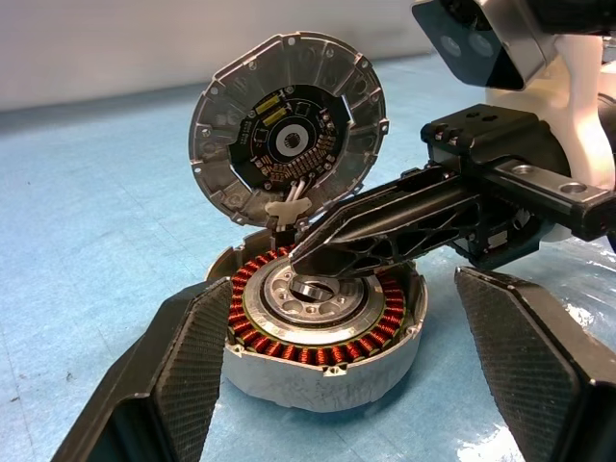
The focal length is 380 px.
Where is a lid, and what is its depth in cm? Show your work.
Position in the image: (290, 125)
Edge pixels: (197, 182), (377, 78)
Size in pixels = sqrt((377 - 197)^2 + (182 - 78)^2) = 208 px
True size ≈ 8.6 cm
Distance = focal length * true size / size in pixels = 380 * 8.6 / 208 = 15.7 cm
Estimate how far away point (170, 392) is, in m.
0.07
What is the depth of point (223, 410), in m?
0.14
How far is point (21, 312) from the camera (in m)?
0.19
